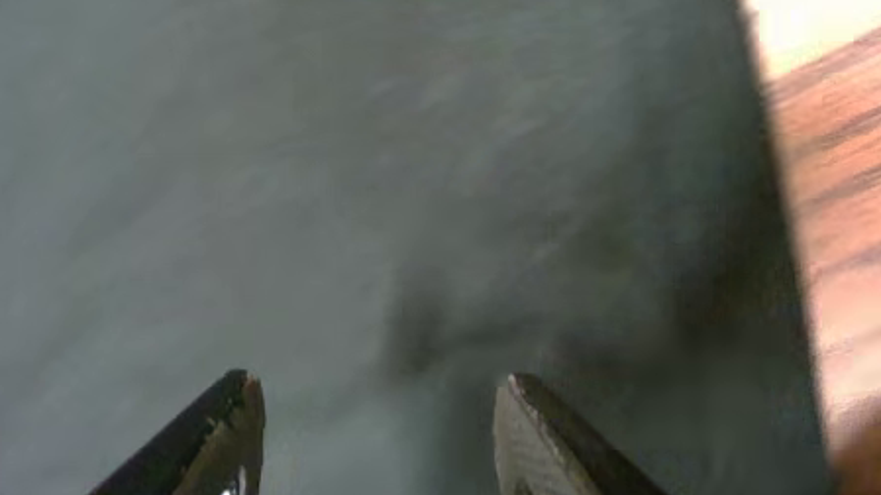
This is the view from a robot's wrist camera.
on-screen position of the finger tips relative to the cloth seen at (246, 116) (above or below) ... below
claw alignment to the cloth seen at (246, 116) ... left: 3.1 cm and up: 2.0 cm
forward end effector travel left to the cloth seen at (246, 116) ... 7.1 cm
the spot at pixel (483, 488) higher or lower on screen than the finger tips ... lower
